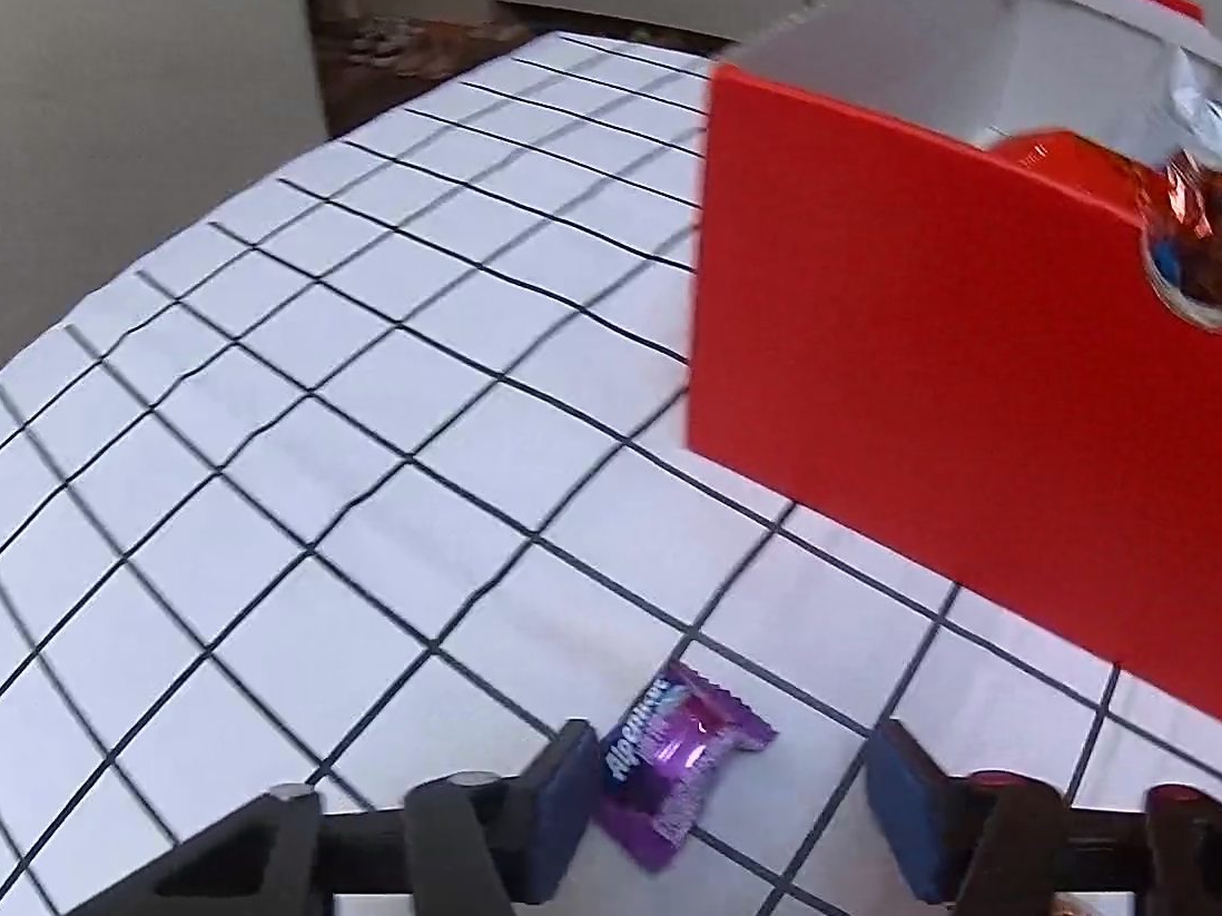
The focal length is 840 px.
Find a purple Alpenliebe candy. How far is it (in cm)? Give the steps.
Location: (664, 754)
Edge pixels: (621, 724), (706, 796)
Span in the image = √((706 − 621)² + (796 − 724)²) = 111 px
Physical span ≈ 2.2 cm
Depth = focal length × physical span ÷ span in the image = 840 × 2.2 ÷ 111 = 16.6 cm
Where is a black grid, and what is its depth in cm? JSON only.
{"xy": [572, 593], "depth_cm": 18.6}
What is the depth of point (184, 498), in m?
0.192
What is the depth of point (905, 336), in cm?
15.7
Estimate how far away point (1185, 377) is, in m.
0.129
